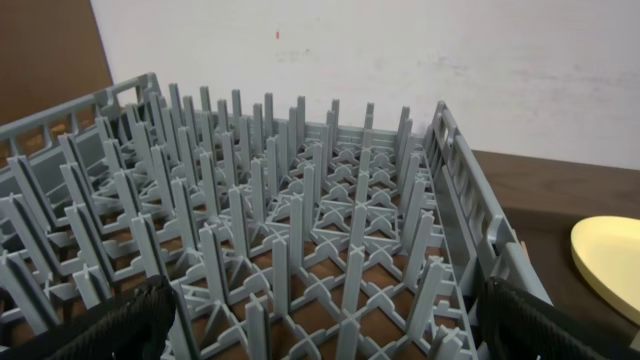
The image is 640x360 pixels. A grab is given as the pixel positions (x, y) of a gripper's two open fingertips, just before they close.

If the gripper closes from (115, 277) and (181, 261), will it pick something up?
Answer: No

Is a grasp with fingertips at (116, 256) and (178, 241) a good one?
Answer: Yes

